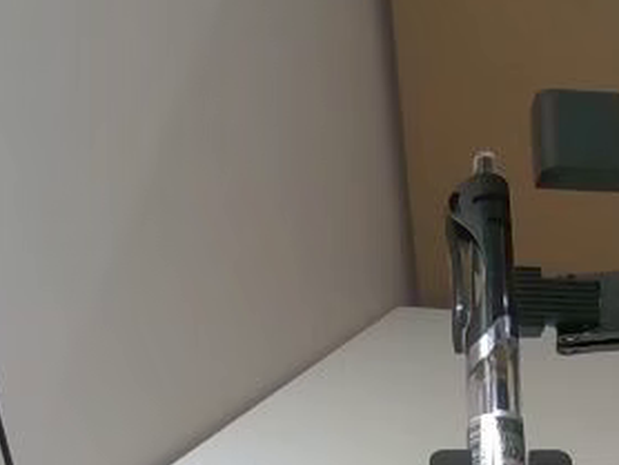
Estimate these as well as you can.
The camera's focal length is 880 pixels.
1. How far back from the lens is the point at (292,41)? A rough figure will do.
70 cm
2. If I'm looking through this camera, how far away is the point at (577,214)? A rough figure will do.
75 cm
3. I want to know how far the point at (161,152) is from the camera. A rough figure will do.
59 cm
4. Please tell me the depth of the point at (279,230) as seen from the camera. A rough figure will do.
70 cm
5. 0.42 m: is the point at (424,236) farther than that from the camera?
Yes
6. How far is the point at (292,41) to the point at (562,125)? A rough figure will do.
56 cm
